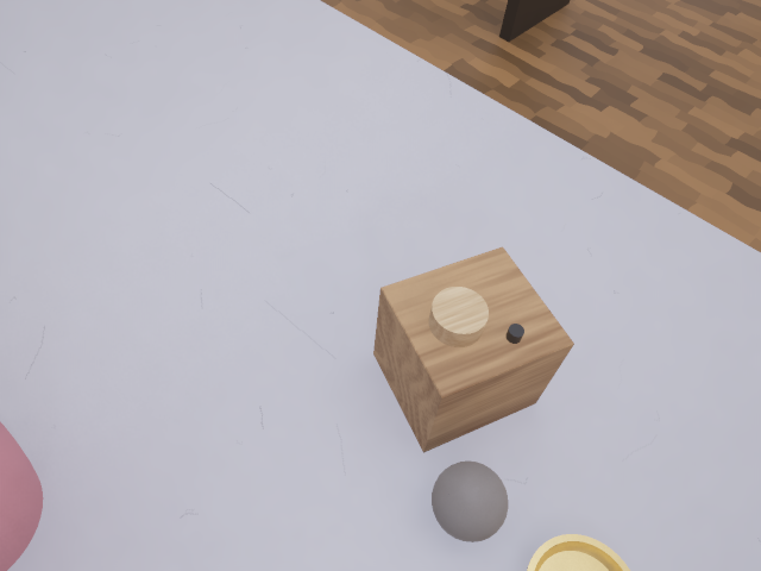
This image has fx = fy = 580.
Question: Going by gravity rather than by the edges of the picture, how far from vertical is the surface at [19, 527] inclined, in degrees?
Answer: 8

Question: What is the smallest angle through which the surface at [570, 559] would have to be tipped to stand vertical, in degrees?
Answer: 90

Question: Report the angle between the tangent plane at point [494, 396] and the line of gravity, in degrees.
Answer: 0

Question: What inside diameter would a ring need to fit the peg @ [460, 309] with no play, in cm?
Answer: 3

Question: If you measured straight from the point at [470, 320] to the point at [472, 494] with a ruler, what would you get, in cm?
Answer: 8

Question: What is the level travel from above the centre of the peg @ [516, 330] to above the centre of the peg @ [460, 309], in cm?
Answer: 3

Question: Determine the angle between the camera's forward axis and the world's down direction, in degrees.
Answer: 36

